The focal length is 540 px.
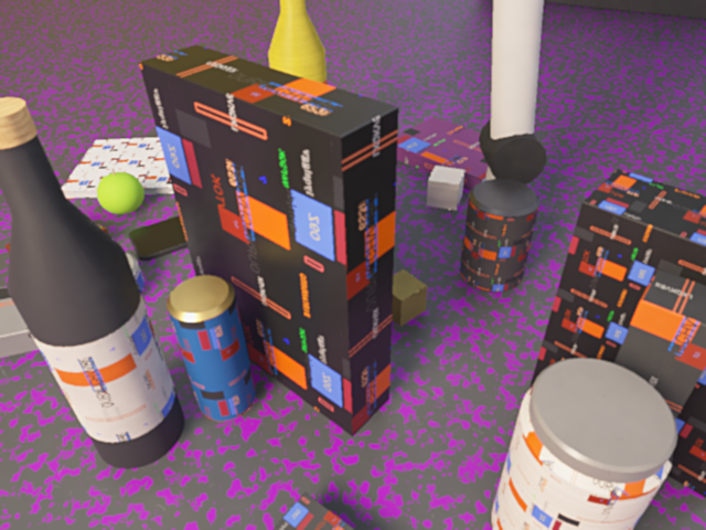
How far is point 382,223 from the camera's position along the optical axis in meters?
0.368

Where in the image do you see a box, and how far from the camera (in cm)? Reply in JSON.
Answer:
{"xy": [288, 216], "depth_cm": 37.1}

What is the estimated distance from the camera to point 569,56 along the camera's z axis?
4.063 ft

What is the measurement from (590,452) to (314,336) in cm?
21.5

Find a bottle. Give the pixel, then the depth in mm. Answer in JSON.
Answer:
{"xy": [84, 307], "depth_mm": 348}

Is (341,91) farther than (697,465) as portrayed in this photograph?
No

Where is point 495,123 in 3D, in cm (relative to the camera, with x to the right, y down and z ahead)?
(16.1, -16.0, 60.9)

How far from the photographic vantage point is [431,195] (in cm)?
75.1

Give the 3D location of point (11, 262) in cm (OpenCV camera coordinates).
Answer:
(-21.5, -0.2, 34.0)

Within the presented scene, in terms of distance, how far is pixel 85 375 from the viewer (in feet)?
1.251

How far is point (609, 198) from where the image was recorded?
1.239 feet

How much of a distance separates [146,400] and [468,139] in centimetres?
64.4

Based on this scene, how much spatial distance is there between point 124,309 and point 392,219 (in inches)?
7.71

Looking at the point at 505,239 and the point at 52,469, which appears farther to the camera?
the point at 505,239

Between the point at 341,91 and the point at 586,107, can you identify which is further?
the point at 586,107

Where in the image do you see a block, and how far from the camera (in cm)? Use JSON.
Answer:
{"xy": [445, 188], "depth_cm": 73.6}

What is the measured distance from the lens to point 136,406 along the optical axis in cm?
41.7

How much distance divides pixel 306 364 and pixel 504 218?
0.252 m

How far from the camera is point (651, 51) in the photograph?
1256 mm

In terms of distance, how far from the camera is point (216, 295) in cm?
42.4

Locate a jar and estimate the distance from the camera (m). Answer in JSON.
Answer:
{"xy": [585, 451], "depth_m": 0.291}
